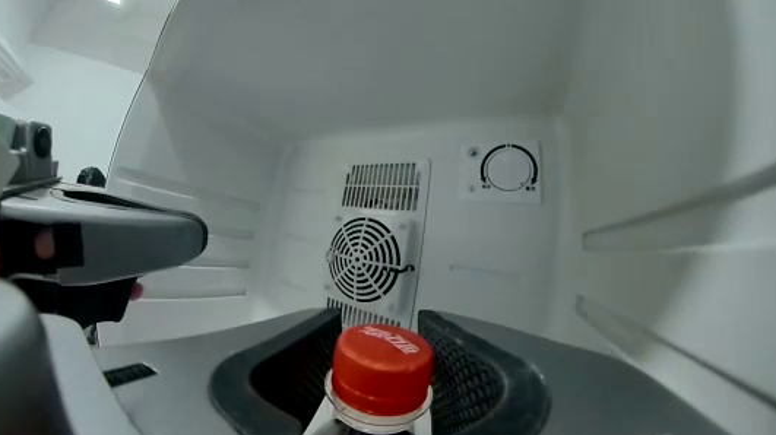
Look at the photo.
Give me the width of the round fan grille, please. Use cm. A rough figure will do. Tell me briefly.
I'd put it at 8 cm.
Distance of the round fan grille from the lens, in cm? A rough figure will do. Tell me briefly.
Estimated at 21 cm.
